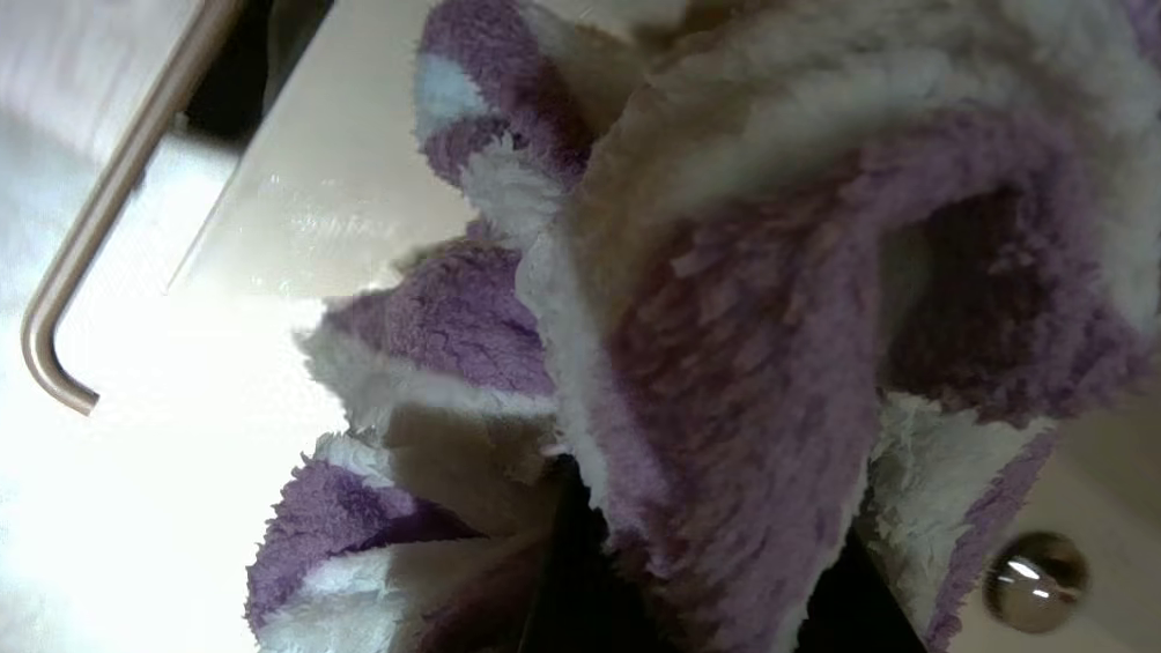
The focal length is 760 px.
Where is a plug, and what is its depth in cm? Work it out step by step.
Position in the image: (1035, 580)
Edges: (1008, 626), (1065, 536)
Span in the image = √((1065 - 1008)² + (626 - 536)²) = 107 px
Actual span ≈ 6.9 cm
Distance = focal length × actual span / span in the image = 760 × 6.9 / 107 = 49.0 cm
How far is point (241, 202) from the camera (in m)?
0.320
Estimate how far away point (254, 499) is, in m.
0.339
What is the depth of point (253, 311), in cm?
33.0
